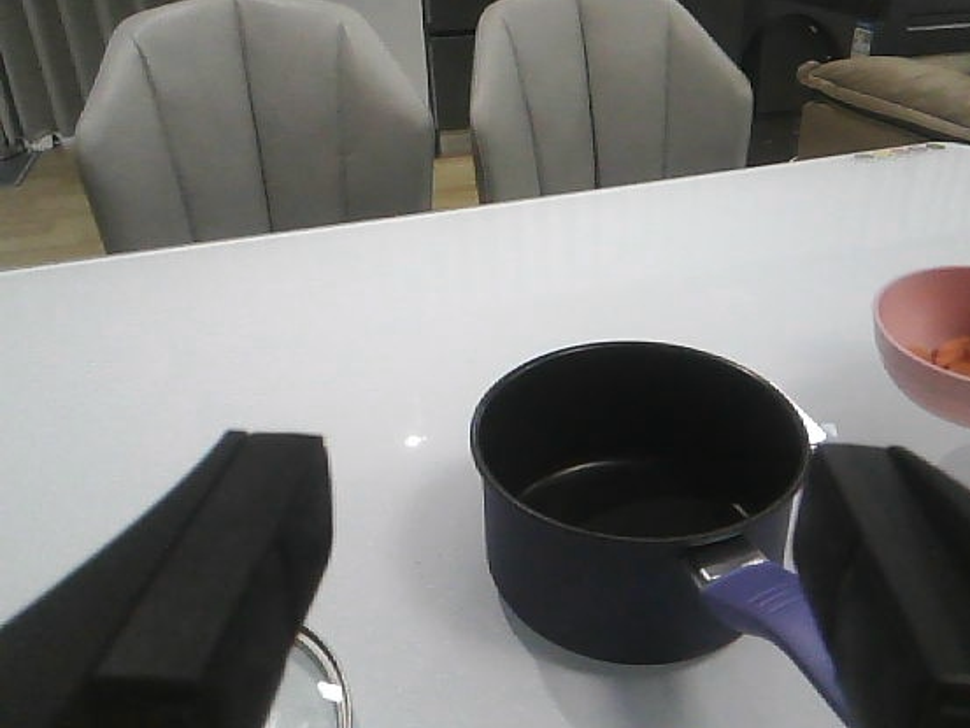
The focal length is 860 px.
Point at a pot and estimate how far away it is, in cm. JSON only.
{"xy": [641, 465], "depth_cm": 52.9}
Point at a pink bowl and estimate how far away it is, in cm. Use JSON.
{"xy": [930, 307], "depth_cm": 55.7}
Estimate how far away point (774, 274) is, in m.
0.795
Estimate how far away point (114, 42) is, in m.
1.235
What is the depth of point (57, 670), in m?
0.068
